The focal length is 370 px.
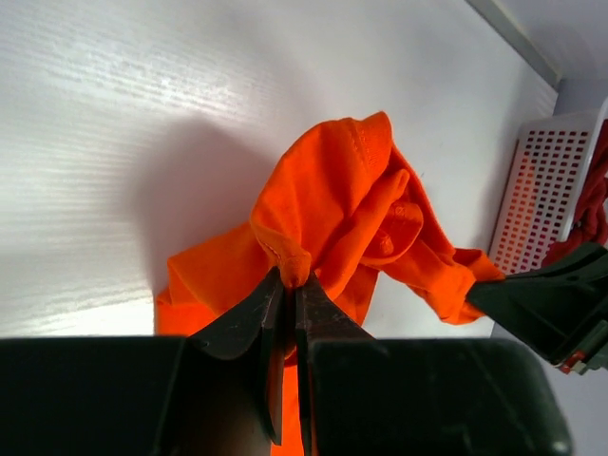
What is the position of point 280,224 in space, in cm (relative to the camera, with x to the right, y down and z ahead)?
(-1.1, -0.4, 15.4)

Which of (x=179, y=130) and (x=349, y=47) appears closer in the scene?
(x=179, y=130)

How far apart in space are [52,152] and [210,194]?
8.6cm

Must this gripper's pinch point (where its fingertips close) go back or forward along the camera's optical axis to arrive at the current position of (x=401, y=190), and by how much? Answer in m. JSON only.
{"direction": "forward", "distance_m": 0.053}

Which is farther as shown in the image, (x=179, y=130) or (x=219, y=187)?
(x=219, y=187)

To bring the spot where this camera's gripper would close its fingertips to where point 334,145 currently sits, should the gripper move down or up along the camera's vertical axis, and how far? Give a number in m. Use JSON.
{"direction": "up", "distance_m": 0.056}

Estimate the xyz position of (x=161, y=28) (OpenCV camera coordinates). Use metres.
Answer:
(-0.075, -0.106, 0.191)

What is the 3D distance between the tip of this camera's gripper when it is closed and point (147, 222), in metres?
0.11

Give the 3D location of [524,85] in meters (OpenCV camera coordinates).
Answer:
(0.323, -0.218, 0.544)

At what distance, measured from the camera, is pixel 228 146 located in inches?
9.27

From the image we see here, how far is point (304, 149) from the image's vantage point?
0.553 feet

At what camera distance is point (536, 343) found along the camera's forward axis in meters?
0.29

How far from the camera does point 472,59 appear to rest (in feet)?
1.38

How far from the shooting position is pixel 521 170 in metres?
0.56

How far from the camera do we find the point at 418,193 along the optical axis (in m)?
0.23

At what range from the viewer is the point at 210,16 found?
0.677 feet

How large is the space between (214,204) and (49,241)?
91 millimetres

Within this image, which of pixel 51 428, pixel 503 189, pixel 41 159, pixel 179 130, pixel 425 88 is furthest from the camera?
pixel 503 189

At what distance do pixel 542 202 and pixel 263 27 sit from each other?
0.48m

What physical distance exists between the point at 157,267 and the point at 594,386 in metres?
0.83

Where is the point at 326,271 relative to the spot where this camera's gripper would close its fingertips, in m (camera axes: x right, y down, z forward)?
(0.015, 0.001, 0.021)

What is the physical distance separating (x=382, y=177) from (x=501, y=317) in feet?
0.59

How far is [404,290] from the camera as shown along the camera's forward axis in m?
0.45

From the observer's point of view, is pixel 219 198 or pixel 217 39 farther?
pixel 219 198

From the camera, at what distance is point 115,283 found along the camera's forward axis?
0.21 m

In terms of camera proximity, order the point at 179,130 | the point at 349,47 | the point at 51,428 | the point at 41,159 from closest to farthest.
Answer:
the point at 51,428 → the point at 41,159 → the point at 179,130 → the point at 349,47

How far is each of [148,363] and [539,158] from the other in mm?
627
